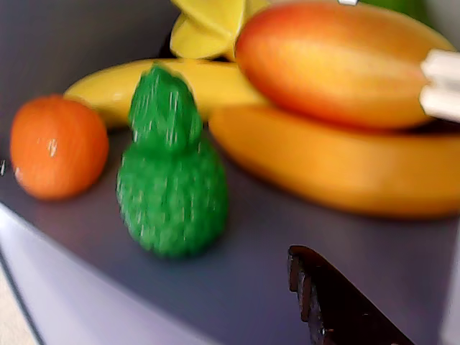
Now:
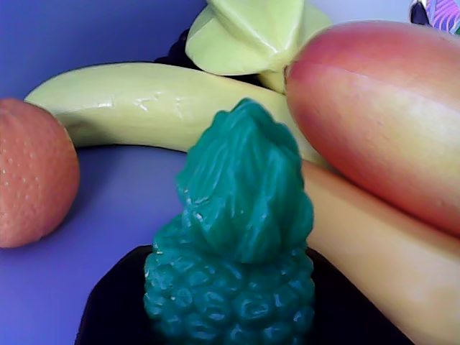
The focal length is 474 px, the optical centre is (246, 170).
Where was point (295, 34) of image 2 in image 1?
[242, 20]
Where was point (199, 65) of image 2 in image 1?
[181, 54]
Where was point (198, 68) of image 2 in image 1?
[180, 57]
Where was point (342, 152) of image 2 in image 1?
[271, 89]
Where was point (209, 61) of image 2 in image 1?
[187, 51]
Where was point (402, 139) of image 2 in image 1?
[299, 70]
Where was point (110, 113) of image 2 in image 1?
[121, 100]
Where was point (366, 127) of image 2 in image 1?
[279, 68]
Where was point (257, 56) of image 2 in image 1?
[219, 41]
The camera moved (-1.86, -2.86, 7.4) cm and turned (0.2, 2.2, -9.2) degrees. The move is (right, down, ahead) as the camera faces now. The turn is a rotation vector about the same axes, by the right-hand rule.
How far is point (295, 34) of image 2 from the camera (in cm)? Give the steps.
Same point in image 1: (242, 20)
Lens distortion: small
Corrected for the turn = (242, 20) rotated by (-0.2, -2.2, 9.2) degrees = (248, 22)
Shift in x = 248 − 295 = -47 px
Pixels from centre = 248 − 246 = 2 px
Depth = (focal length × move right − pixels from centre × move ahead) / shift = (474 × (-1.86) − 2 × 7.4) / (-47) = (-881.64 − 14.8) / (-47) = -896.44 / (-47) = 19.1 cm
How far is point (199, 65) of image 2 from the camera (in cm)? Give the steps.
Same point in image 1: (181, 54)
Lens distortion: small
Corrected for the turn = (181, 54) rotated by (-0.2, -2.2, 9.2) degrees = (182, 45)
Shift in y = 45 − 65 = -20 px
Pixels from centre = 45 − 170 = -125 px
Depth = (focal length × move down − pixels from centre × move ahead) / shift = (474 × (-2.86) − (-125) × 7.4) / (-20) = (-1355.64 − (-925)) / (-20) = -430.64 / (-20) = 21.5 cm
